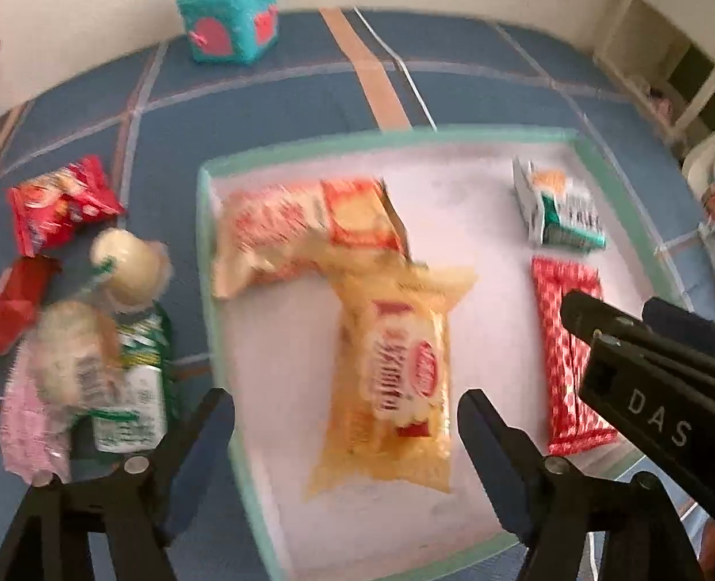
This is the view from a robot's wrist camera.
From where the picture was taken, the red patterned packet @ x=570, y=366 is about 170 millimeters away.
distance from the orange-and-yellow packet @ x=299, y=228 to the yellow snack packet @ x=397, y=378 is roughly 80 millimeters
The orange-and-yellow packet @ x=299, y=228 is at a depth of 158 millimeters.
Checking the yellow snack packet @ x=397, y=378 against the surface at x=557, y=476, the one with less depth is the surface at x=557, y=476.
Taking depth into account, the red patterned packet @ x=570, y=366 and the teal plush cube @ x=230, y=15 are 360 millimeters apart.
Measured from the camera, the teal plush cube @ x=230, y=15 is 219 millimeters away.
Measured in 3D, the distance from the surface at x=321, y=255 to the surface at x=572, y=233 is 156 millimeters.
